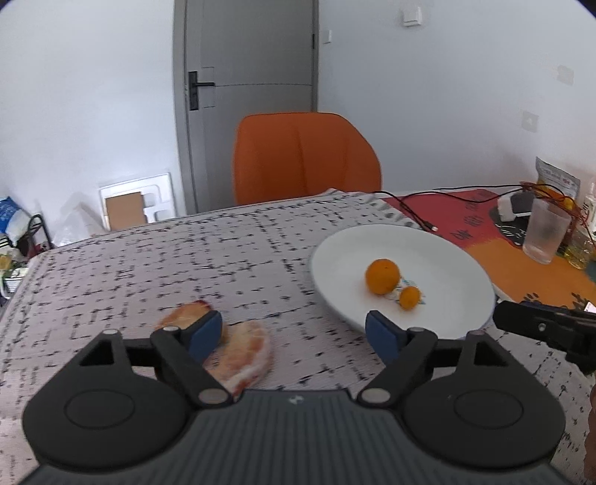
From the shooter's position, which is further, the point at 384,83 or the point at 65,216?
the point at 65,216

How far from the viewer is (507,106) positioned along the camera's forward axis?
0.566m

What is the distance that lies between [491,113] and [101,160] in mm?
1859

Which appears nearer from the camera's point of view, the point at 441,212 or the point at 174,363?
the point at 174,363

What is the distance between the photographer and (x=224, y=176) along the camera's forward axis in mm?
1618

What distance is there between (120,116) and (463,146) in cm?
166.3

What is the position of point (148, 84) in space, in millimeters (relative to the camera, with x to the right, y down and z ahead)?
(-820, -911, 1178)

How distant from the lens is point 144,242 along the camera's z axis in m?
0.390

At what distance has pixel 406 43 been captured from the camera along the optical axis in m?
0.832

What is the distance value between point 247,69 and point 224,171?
2.098 ft

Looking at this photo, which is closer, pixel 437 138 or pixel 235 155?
pixel 235 155

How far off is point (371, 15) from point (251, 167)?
1052mm

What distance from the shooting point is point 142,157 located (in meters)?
1.370

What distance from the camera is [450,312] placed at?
0.257 m

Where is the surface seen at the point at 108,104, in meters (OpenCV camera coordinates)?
(-1.048, -0.807, 1.132)

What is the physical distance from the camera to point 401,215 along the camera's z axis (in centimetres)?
45.7

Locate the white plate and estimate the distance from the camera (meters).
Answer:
(454, 261), 0.306 meters

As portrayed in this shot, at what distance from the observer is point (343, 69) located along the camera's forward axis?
1.277 meters
